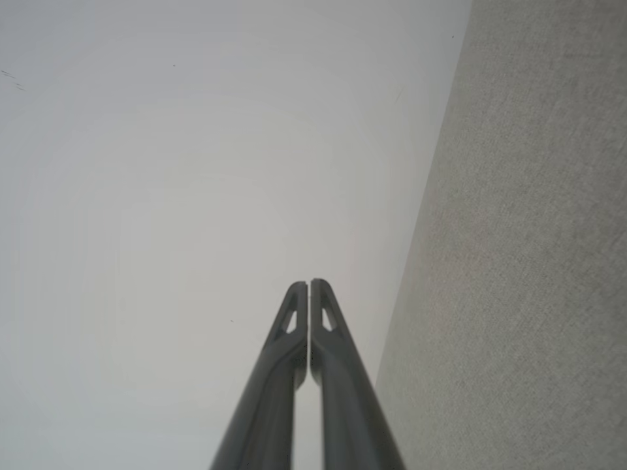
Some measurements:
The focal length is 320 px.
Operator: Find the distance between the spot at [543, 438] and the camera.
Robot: 18.2cm
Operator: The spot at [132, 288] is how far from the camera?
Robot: 56.0cm
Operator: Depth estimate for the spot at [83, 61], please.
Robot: 42.6cm
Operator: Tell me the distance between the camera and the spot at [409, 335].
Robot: 41.6cm
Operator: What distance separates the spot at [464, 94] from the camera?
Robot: 30.5cm
